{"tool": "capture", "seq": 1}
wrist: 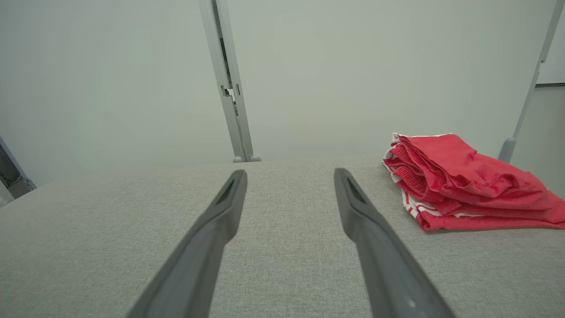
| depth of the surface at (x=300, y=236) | 26.8 cm |
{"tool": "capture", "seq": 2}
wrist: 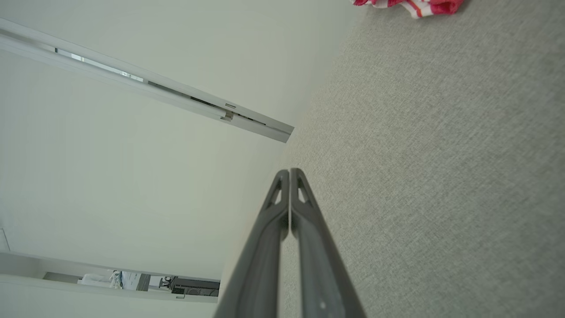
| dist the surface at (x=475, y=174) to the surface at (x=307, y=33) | 63.0 cm |
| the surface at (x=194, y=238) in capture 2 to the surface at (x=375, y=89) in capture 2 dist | 108.7 cm |
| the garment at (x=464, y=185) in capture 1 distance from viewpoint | 23.6 cm |
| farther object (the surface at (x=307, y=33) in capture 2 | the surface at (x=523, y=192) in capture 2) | the surface at (x=307, y=33) in capture 2 |
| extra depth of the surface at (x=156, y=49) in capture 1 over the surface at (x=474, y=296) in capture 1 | 49.6 cm |
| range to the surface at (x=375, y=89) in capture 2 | 23.1 cm |
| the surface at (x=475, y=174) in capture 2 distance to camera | 12.6 cm |
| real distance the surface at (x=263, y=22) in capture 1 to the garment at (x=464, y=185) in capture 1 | 63.7 cm |
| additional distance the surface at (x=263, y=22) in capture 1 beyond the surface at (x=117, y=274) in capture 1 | 38.7 cm |
